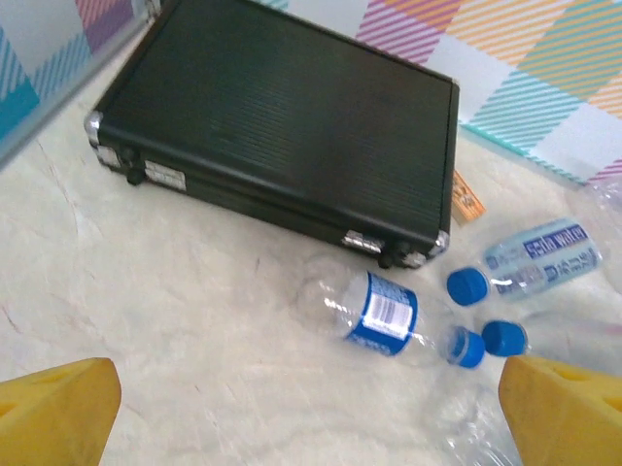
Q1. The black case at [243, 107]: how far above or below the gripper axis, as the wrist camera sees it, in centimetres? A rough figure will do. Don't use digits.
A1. up: three centimetres

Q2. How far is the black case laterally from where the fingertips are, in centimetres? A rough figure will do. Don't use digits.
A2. left: five centimetres

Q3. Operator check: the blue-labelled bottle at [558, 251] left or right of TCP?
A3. right

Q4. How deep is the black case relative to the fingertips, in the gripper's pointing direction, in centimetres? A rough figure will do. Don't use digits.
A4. twenty-six centimetres

